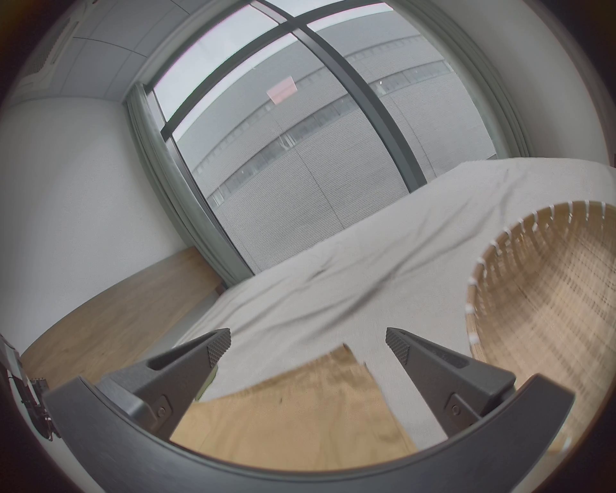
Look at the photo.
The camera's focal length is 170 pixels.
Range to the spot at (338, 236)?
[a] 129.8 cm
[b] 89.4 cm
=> [b]
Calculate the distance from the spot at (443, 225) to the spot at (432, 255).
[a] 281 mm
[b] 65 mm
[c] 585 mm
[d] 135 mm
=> [d]
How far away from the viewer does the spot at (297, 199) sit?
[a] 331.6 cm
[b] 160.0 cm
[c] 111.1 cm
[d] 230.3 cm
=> [c]
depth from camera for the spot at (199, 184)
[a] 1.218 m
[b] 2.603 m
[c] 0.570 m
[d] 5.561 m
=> [a]
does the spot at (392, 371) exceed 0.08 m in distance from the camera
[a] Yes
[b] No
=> [a]
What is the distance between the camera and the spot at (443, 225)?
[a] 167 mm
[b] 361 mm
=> [b]
